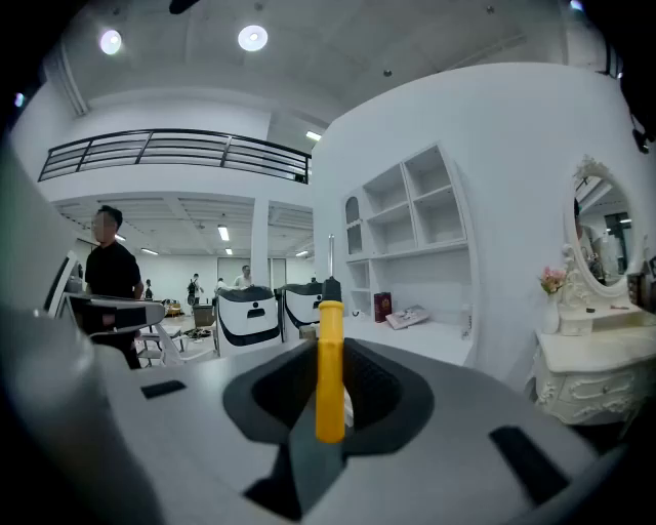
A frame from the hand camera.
Estimate how far the spot at (415,346) lies from the spot at (275,134) in the physical scene. Use a full sentence.
Taking depth into account, the spot at (275,134) and the spot at (415,346) are 5.0 m apart.
Distance from camera to the spot at (369,234) minus distance to the spot at (309,381): what is it? Use a full sentence.
Compared with the spot at (309,381), the spot at (369,234) is farther from the lens by 1.2 m.
Find a yellow handle. Give the pixel, then the depth in m.
(329,368), 0.1 m
